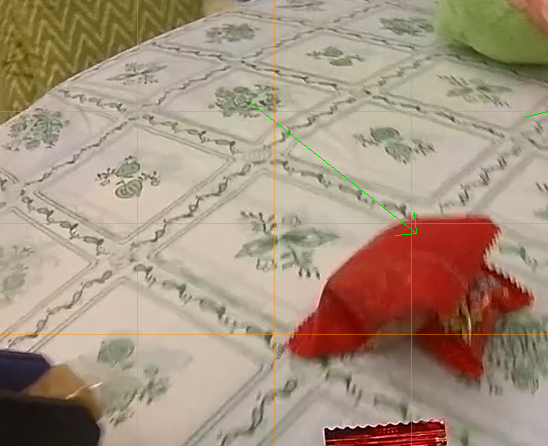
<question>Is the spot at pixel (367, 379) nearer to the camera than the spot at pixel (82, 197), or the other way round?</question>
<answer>the spot at pixel (367, 379)</answer>
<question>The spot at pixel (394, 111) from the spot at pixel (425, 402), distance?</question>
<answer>approximately 0.194 m</answer>
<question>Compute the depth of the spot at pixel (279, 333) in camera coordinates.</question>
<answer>approximately 0.215 m</answer>
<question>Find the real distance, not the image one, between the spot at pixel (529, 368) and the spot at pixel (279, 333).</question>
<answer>approximately 0.086 m</answer>
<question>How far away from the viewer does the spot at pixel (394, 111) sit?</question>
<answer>approximately 0.336 m</answer>
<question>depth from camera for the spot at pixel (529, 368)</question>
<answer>approximately 0.187 m</answer>
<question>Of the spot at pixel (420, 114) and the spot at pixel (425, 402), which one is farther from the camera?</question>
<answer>the spot at pixel (420, 114)</answer>
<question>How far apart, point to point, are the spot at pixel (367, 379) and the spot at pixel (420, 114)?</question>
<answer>approximately 0.184 m</answer>
